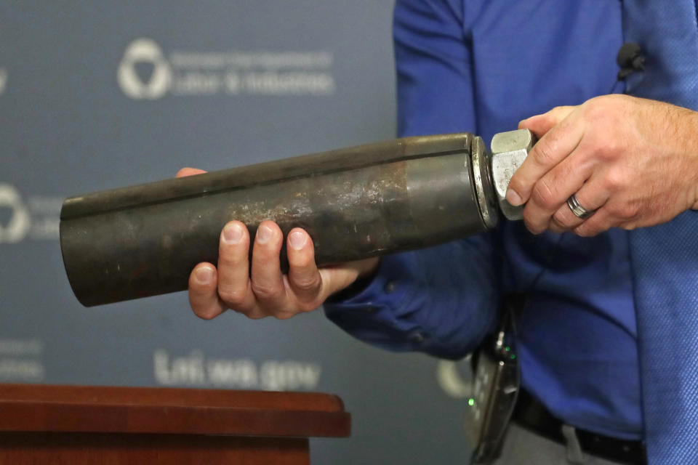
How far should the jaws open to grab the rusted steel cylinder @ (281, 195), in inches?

2.8 inches

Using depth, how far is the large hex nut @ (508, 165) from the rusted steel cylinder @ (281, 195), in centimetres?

16.3 centimetres

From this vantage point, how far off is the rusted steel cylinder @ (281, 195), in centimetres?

80.3 centimetres

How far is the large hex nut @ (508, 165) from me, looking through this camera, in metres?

0.798 metres

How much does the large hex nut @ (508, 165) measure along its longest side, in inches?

2.4 inches

